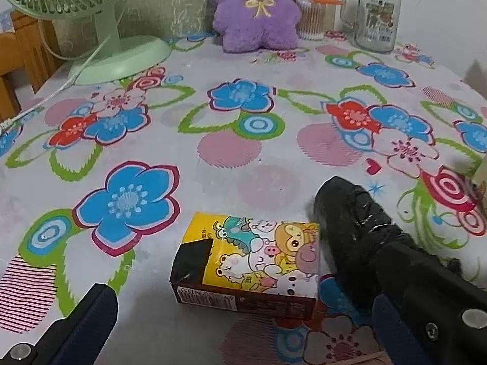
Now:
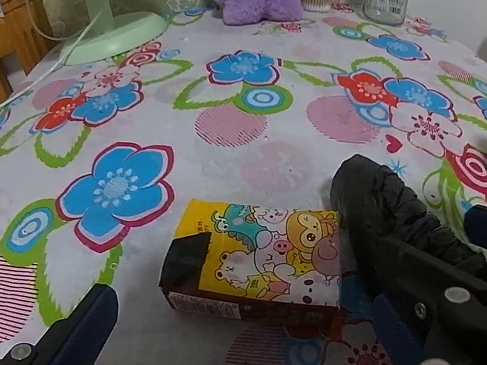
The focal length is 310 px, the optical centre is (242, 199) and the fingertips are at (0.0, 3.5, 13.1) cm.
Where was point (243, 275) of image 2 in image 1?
[239, 272]
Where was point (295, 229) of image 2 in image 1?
[282, 237]
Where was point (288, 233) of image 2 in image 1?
[276, 240]
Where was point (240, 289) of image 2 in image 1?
[237, 283]
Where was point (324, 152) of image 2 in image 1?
[311, 174]
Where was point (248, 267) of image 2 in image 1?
[243, 267]
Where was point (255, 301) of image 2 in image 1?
[249, 293]
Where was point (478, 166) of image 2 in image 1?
[452, 185]
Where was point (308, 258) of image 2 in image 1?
[292, 260]
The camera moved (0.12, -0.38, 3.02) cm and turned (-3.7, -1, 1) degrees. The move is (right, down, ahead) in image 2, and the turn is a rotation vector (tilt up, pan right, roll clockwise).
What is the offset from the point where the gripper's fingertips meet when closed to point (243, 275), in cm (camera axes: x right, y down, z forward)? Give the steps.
Match in image 1: (239, 272)
Lens distortion: small
With the camera's turn undone = (239, 272) rotated by (3.7, 1, -1) degrees = (246, 251)
Disparity in y = 251 − 275 = -24 px
Pixels from centre = 251 − 199 = 52 px
Depth = (focal length × move down − pixels from centre × move ahead) ÷ disparity = (310 × (-0.38) − 52 × 3.02) ÷ (-24) = (-117.8 − 157.04) ÷ (-24) = -274.84 ÷ (-24) = 11.5 cm
Right of the camera = (x − centre x) × depth ÷ focal length = (243 − 242) × 11.5 ÷ 310 = 0.0 cm
Down from the camera = (y − centre y) × depth ÷ focal length = (275 − 199) × 11.5 ÷ 310 = 2.8 cm
From the fingertips = (right, down, depth) − fingertips = (0.0, 2.8, 11.5) − (0.0, 3.5, 13.1) = (0.0, -0.7, -1.6) cm
Between the fingers? yes
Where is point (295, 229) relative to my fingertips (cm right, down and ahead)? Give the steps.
Match in image 1: (282, 237)
Lens distortion: small
With the camera's turn undone = (282, 237) rotated by (3.7, 1, -1) degrees = (288, 216)
Disparity in y = 216 − 229 = -13 px
Pixels from centre = 216 − 199 = 17 px
Depth = (focal length × move down − pixels from centre × move ahead) ÷ disparity = (310 × (-0.38) − 17 × 3.02) ÷ (-13) = (-117.8 − 51.34) ÷ (-13) = -169.14 ÷ (-13) = 13.0 cm
Right of the camera = (x − centre x) × depth ÷ focal length = (295 − 242) × 13.0 ÷ 310 = 2.2 cm
Down from the camera = (y − centre y) × depth ÷ focal length = (229 − 199) × 13.0 ÷ 310 = 1.3 cm
From the fingertips = (right, down, depth) − fingertips = (2.2, 1.3, 13.0) − (0.0, 3.5, 13.1) = (2.2, -2.2, -0.1) cm
Between the fingers? no
